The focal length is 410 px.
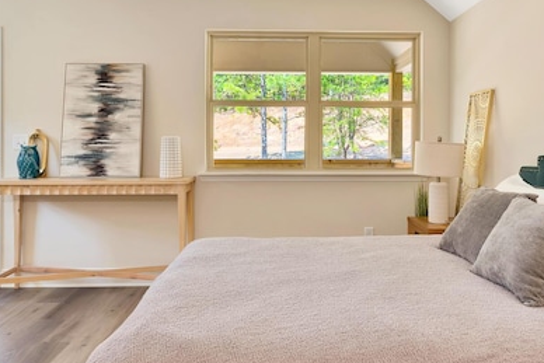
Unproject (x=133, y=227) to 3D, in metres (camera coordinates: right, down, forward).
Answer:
(-1.18, 0.38, 3.63)

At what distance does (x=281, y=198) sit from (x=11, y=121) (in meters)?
2.39

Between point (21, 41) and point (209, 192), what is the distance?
2.05m

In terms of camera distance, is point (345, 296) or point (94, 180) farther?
point (94, 180)

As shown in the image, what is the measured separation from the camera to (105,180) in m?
3.34

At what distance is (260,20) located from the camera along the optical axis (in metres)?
3.47

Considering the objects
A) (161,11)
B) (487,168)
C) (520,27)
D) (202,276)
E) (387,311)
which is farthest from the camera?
(161,11)

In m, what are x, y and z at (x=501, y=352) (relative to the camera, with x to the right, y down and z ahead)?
(0.64, 0.47, 1.15)

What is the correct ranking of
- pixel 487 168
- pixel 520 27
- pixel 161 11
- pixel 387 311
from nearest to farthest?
pixel 387 311, pixel 520 27, pixel 487 168, pixel 161 11

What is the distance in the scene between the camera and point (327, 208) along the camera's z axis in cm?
360

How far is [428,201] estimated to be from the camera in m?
3.25

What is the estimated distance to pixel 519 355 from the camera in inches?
44.8

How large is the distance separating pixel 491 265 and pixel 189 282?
120cm

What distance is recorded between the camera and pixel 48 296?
3.47 metres

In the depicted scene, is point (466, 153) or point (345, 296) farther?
point (466, 153)

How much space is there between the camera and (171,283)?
65.7 inches

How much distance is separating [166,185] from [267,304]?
199 centimetres

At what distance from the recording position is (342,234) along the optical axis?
11.7 feet

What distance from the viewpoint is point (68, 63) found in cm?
351

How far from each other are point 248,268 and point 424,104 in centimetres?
249

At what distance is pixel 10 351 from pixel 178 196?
138 cm

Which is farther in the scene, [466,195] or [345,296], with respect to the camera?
[466,195]

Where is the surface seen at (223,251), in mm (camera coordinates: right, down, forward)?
(-234, 340, 2073)
